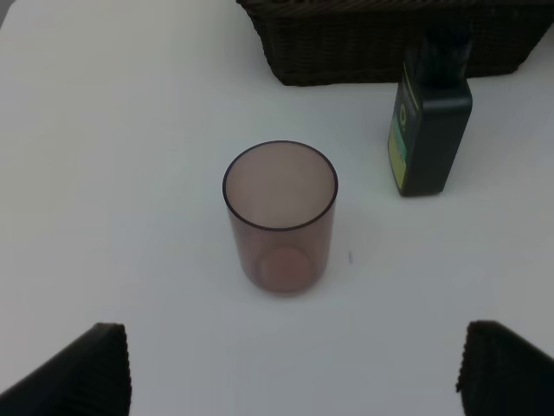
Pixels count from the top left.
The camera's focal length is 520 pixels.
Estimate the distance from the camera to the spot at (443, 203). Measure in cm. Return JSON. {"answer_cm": 41.8}
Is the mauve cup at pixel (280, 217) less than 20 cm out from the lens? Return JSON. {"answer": false}
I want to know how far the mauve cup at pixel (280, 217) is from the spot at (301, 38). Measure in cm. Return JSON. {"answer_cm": 16.4}
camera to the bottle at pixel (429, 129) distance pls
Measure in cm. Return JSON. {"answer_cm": 35.3}
